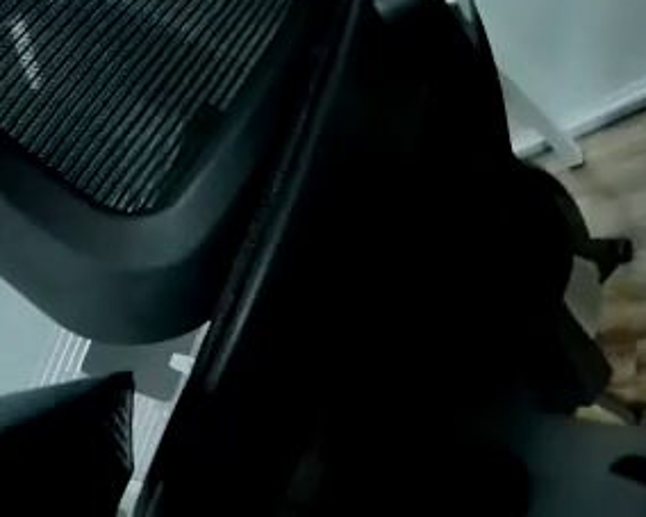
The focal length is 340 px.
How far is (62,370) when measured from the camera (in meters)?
0.681

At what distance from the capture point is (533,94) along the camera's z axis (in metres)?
0.823

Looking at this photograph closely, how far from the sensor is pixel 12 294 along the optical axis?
2.045 ft

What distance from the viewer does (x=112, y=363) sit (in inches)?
28.63

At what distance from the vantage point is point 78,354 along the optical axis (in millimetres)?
705

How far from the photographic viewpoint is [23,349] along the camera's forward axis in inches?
24.86

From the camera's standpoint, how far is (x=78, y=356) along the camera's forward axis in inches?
27.73
